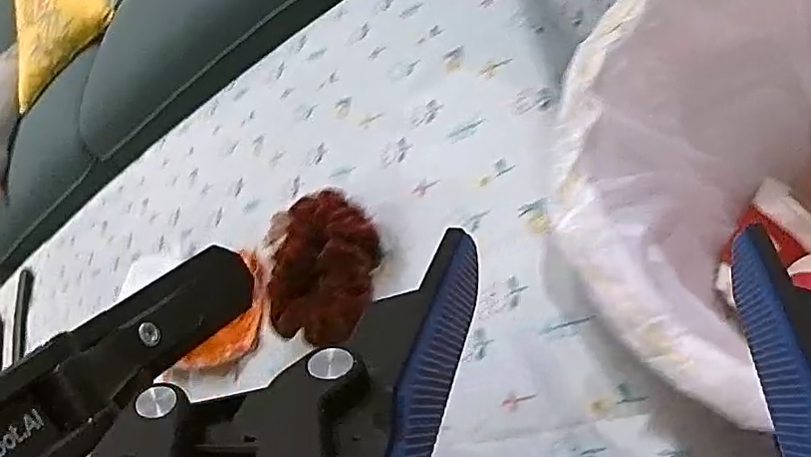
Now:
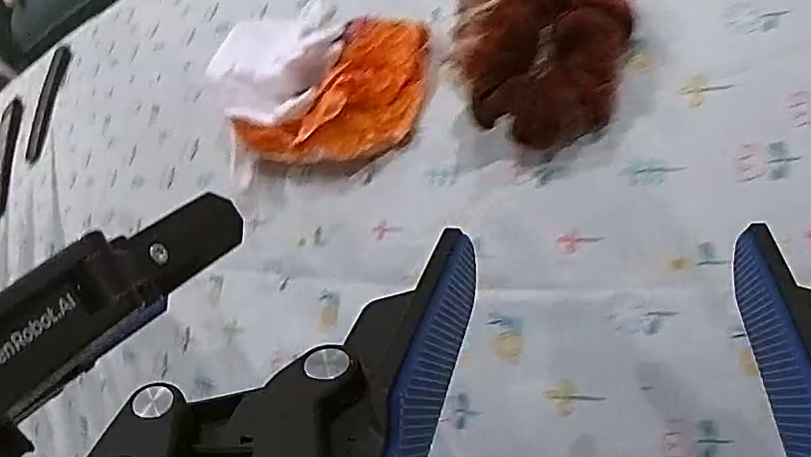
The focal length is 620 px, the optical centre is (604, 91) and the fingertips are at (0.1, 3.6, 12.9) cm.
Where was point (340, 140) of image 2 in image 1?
[209, 351]
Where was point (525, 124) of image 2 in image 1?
[310, 333]
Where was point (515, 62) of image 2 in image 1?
[293, 289]
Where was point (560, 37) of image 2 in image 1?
[323, 264]
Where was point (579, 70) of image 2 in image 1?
[337, 289]
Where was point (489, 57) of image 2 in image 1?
[277, 287]
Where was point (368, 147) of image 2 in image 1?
[229, 354]
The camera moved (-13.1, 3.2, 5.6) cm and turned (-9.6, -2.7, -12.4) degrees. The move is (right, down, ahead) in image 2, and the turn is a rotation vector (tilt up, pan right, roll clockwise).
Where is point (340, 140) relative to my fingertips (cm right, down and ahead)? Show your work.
In image 1: (209, 351)
Lens distortion: too large to triangulate
Depth by eye ≈ 28.8 cm
Right of the camera ≈ -13.1 cm
Down from the camera ≈ 2.4 cm
From the fingertips = (right, down, depth) - fingertips = (-13.1, 2.4, 28.8) - (0.1, 3.6, 12.9) = (-13.2, -1.2, 15.9) cm
Between the fingers? no
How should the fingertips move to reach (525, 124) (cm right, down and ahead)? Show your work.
In image 1: (310, 333)
Lens distortion: too large to triangulate
Depth by eye ≈ 25.4 cm
Right of the camera = (x - centre x) × depth / focal length = (525 - 604) × 25.4 / 620 = -3.2 cm
Down from the camera = (y - centre y) × depth / focal length = (124 - 91) × 25.4 / 620 = 1.4 cm
From the fingertips = (right, down, depth) - fingertips = (-3.2, 1.4, 25.4) - (0.1, 3.6, 12.9) = (-3.3, -2.2, 12.5) cm
Between the fingers? no
